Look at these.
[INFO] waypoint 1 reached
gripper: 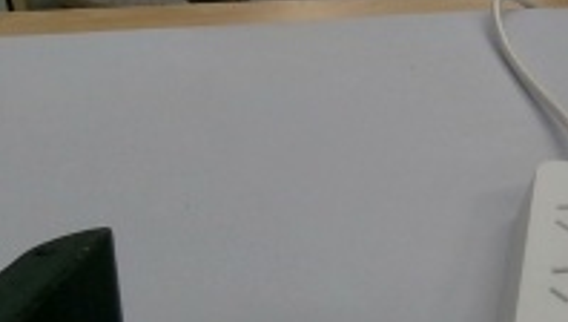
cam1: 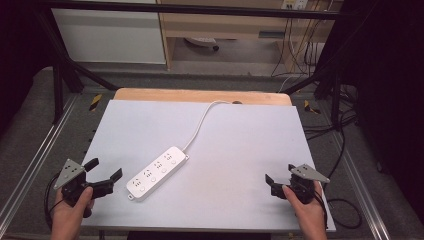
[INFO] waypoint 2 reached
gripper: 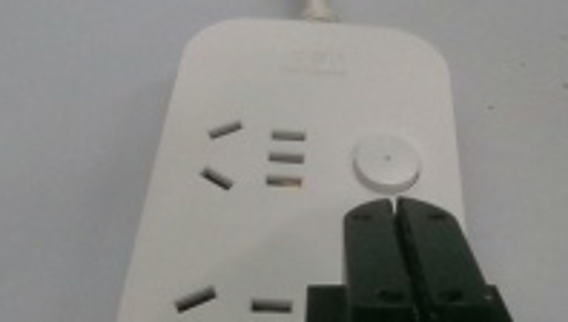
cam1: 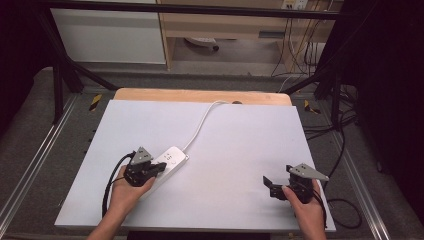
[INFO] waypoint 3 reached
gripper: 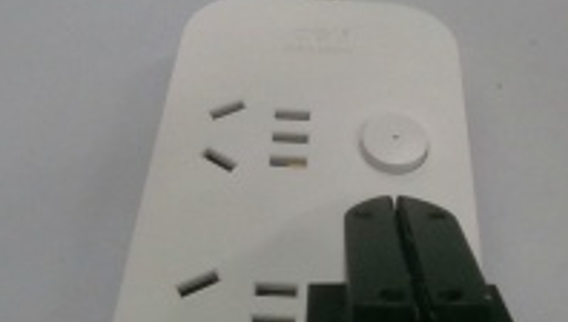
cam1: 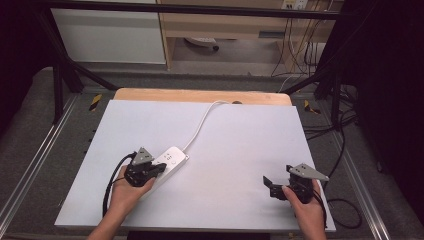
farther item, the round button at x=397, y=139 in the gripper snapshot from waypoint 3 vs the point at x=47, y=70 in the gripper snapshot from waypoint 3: point at x=47, y=70 in the gripper snapshot from waypoint 3
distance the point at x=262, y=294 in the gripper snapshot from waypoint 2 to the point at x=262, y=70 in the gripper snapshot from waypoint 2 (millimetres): 61
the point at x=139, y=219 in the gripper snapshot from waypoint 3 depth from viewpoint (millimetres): 123
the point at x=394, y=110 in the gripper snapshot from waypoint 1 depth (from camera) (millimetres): 376
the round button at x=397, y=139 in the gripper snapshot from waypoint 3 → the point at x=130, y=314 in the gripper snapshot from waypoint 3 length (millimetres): 64
